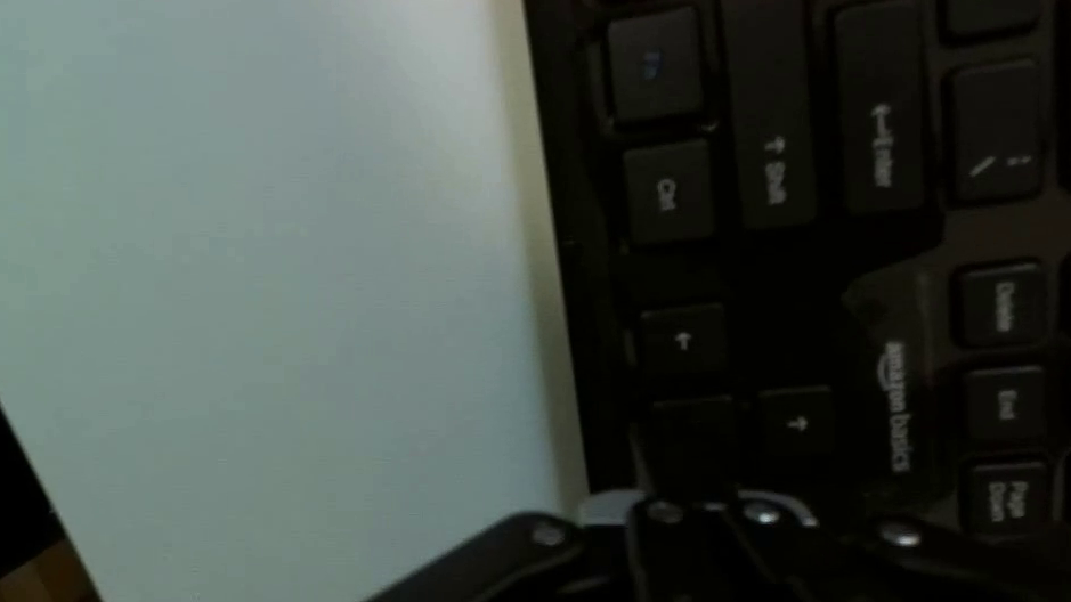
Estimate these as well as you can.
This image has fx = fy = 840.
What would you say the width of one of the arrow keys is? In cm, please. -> 1.4
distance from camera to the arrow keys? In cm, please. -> 16.8
